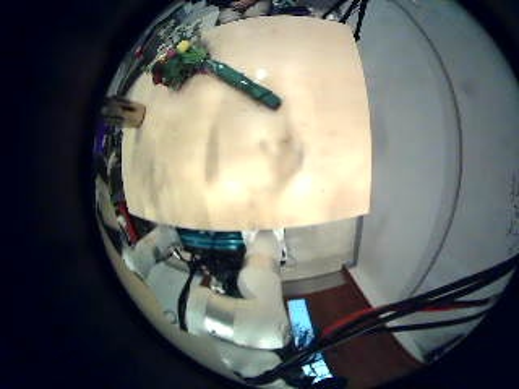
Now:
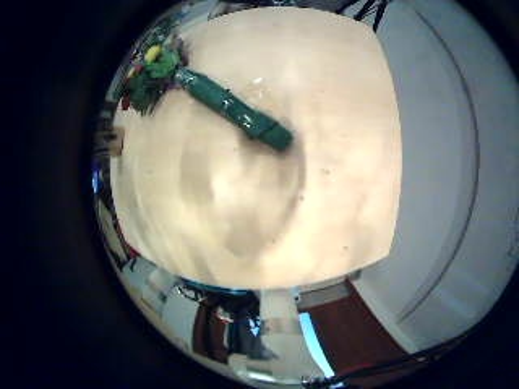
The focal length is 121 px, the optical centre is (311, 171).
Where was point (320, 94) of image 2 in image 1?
[301, 77]
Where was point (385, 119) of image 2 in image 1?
[353, 92]
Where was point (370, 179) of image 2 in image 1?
[341, 134]
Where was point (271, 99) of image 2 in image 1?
[269, 80]
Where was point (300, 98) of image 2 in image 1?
[288, 79]
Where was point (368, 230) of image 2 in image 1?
[344, 179]
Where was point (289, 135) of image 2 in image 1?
[280, 99]
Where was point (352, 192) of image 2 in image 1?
[326, 142]
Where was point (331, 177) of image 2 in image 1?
[308, 129]
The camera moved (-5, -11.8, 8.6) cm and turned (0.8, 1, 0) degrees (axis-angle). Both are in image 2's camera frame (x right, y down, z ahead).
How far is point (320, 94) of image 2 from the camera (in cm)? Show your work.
Same point in image 1: (301, 77)
Lens distortion: too large to triangulate
Estimated depth ~ 20.8 cm
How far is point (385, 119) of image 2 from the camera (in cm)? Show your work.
Same point in image 1: (353, 92)
Lens distortion: too large to triangulate
Estimated depth ~ 25.0 cm
